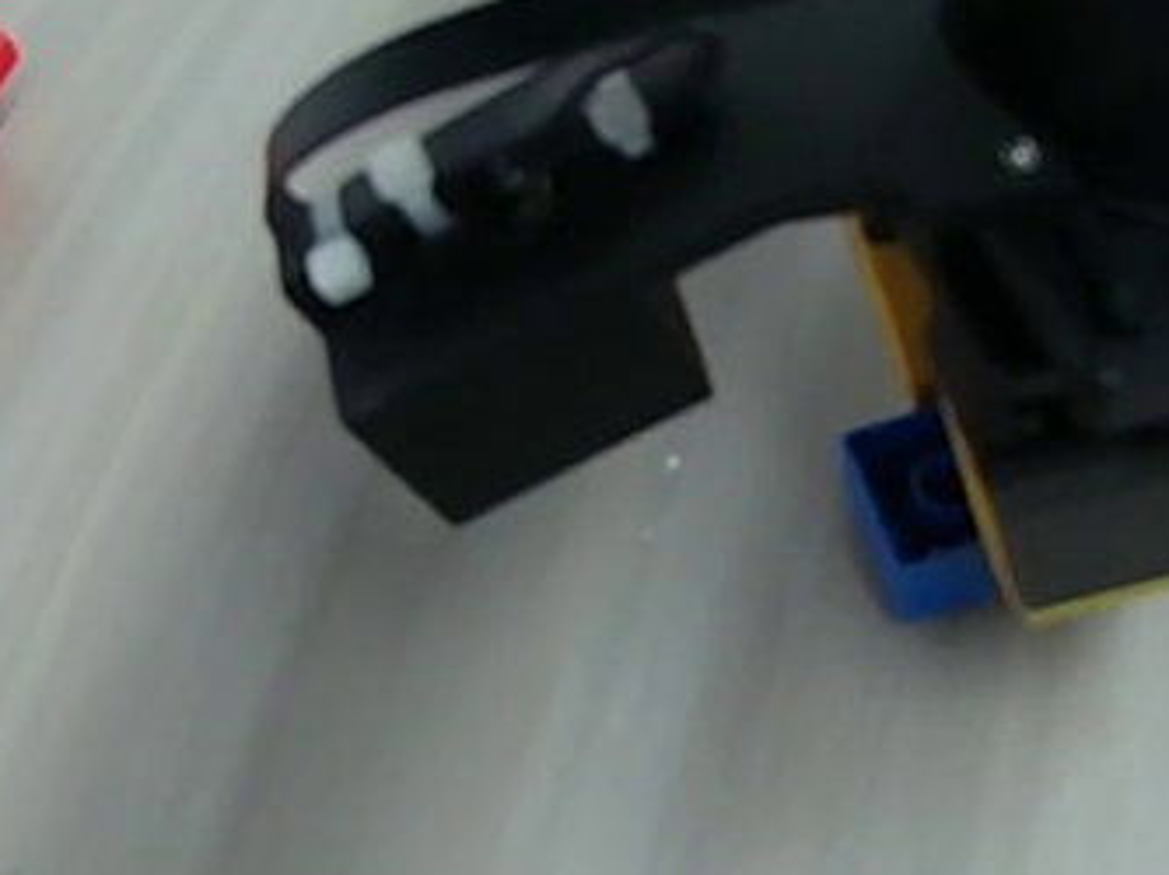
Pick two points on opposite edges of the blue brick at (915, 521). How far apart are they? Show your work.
Physical size ≈ 3.7 cm
Edge pixels: (882, 422), (946, 614)
Size in pixels = √((946 − 882)² + (614 − 422)²) = 202 px
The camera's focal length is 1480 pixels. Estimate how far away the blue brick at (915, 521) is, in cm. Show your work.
Distance from the camera = focal length × physical size ÷ size in pixels = 1480 × 3.7 ÷ 202 = 27.1 cm
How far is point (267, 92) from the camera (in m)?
0.372
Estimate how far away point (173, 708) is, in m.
0.278
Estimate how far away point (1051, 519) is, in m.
0.201
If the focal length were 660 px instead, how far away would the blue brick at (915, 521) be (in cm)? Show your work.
Distance from the camera = focal length × physical size ÷ size in pixels = 660 × 3.7 ÷ 202 = 12.1 cm
